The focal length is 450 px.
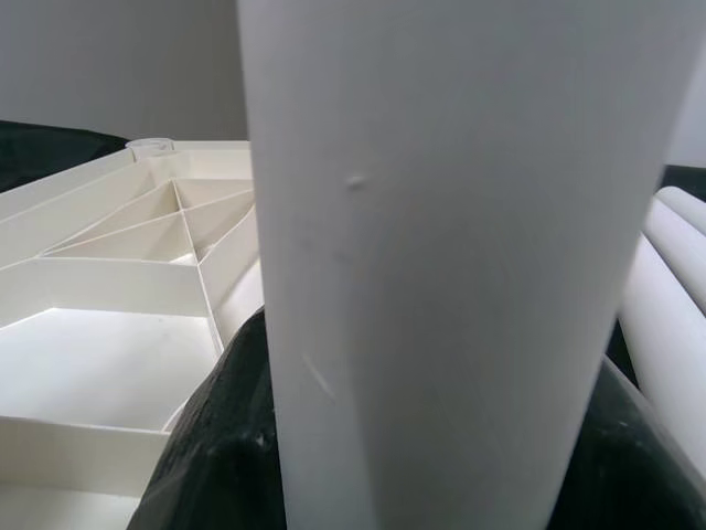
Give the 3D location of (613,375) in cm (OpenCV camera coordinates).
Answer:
(3.8, 1.7, 6.5)

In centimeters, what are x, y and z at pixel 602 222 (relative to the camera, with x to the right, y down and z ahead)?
(2.9, -0.4, 5.2)

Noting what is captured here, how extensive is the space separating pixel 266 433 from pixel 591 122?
53 mm

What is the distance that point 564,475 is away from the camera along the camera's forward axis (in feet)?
0.199

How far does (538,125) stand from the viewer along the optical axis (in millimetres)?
47

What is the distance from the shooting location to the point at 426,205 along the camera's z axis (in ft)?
0.161

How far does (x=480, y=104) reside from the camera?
1.79 inches

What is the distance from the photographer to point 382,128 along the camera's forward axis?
0.157ft

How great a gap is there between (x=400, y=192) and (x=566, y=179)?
0.018 meters

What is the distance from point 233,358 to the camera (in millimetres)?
66

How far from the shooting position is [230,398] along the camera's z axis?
0.199 feet

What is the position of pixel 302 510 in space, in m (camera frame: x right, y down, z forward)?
(-0.007, 0.033, 0.059)

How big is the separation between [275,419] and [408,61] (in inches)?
1.81

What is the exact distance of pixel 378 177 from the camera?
49mm

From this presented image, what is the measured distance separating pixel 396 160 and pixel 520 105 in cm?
1.4

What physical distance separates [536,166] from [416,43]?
18mm

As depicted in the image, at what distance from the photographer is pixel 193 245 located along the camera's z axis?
33.3 centimetres
